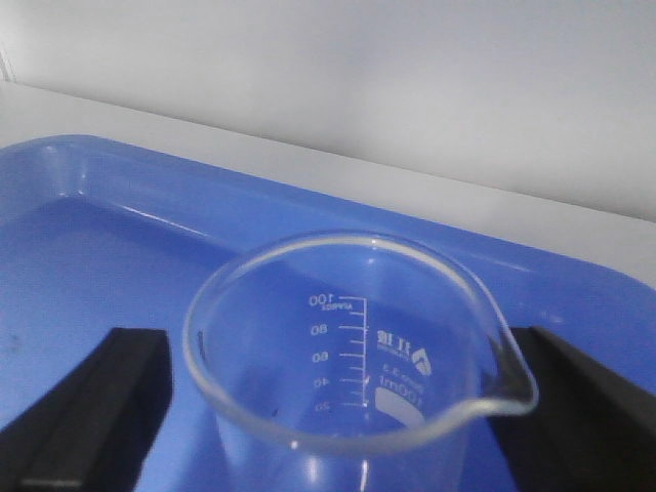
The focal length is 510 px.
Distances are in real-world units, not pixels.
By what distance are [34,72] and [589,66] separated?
0.457 metres

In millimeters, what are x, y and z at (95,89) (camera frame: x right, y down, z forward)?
(-200, -121, 444)

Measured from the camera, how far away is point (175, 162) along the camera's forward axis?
255 millimetres

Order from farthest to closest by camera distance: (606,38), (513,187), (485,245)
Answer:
(513,187) → (606,38) → (485,245)

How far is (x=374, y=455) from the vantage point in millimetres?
97

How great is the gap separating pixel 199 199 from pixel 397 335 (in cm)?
13.8

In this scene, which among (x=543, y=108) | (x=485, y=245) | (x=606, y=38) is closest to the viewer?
(x=485, y=245)

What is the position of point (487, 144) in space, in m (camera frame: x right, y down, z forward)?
(0.095, -0.050, 0.301)

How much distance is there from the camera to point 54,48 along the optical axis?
0.441 meters

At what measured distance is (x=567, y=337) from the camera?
0.188 m

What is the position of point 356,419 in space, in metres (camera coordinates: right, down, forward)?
(0.009, 0.060, 0.161)

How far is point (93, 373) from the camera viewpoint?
0.273 feet

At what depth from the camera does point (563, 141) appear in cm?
28.1

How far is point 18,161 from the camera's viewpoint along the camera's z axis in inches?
10.44

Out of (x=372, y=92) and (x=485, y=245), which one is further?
(x=372, y=92)

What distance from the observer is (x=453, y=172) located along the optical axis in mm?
322

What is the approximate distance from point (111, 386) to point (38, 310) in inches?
6.65

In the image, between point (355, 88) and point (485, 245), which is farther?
point (355, 88)

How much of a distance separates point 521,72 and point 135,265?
21.9cm

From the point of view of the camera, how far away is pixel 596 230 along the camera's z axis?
0.872 ft

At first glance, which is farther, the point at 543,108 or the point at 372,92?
the point at 372,92

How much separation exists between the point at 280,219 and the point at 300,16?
0.496ft

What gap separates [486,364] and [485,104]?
0.732ft
